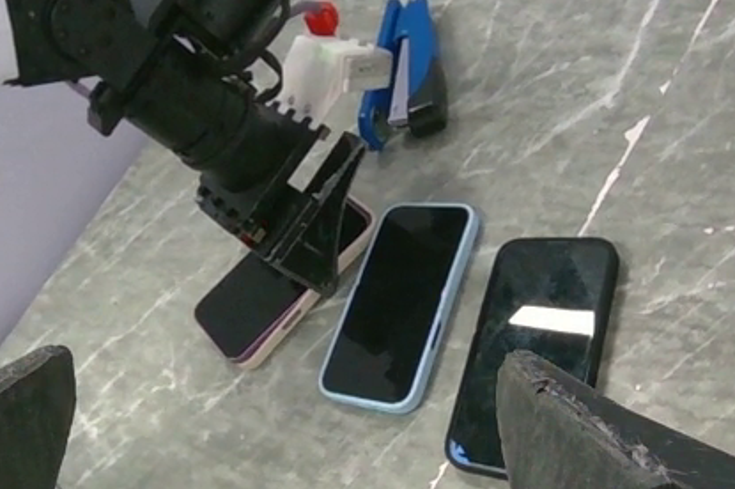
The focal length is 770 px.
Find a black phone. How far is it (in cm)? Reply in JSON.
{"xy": [548, 298], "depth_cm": 45.5}
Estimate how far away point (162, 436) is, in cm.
58.7
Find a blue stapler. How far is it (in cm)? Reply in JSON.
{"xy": [408, 105], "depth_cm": 58.5}
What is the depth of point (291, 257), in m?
0.509
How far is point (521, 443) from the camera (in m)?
0.129
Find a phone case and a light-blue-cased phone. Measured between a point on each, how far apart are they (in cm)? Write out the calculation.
Phone case: at (408, 404), depth: about 47.2 cm
Light-blue-cased phone: at (392, 325), depth: about 50.6 cm
Offset in the image plane: about 4.7 cm
Depth offset = 50.6 - 47.2 = 3.4 cm
Total distance = sqrt(offset in the image plane^2 + depth offset^2) = sqrt(4.7^2 + 3.4^2) = 5.8 cm
